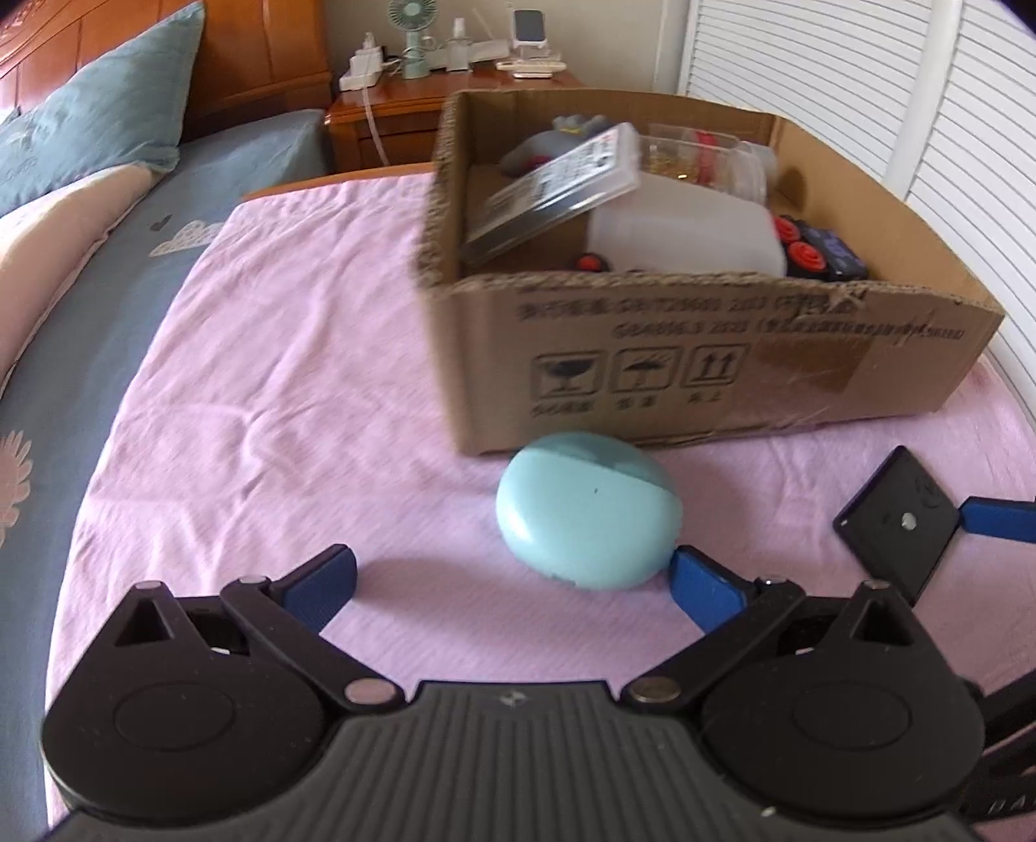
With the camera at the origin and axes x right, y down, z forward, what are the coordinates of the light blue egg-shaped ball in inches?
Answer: (0.9, 0.8, 5.3)
